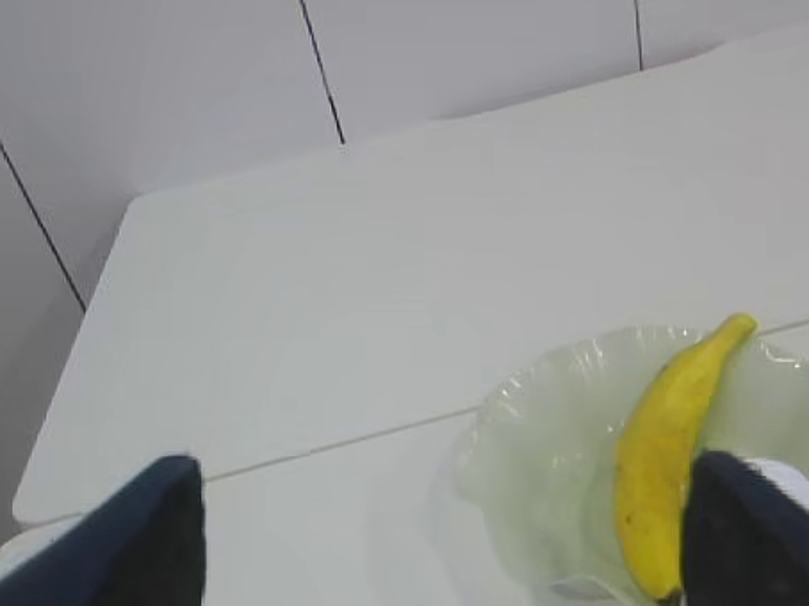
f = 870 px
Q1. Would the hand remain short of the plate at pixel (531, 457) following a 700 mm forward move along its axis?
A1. no

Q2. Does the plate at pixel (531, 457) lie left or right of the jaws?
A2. right

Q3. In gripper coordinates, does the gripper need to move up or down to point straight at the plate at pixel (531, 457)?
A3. down

